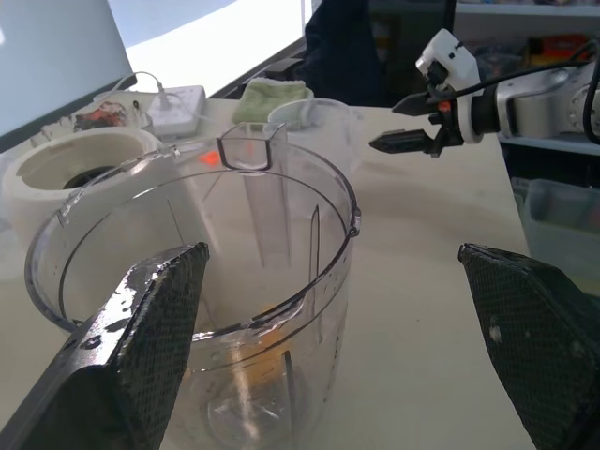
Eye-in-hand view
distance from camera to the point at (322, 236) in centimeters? 19.8 centimeters.
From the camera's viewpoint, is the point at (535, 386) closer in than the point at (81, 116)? Yes.
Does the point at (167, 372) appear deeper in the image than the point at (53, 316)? No.
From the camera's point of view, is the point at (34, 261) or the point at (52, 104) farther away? The point at (52, 104).
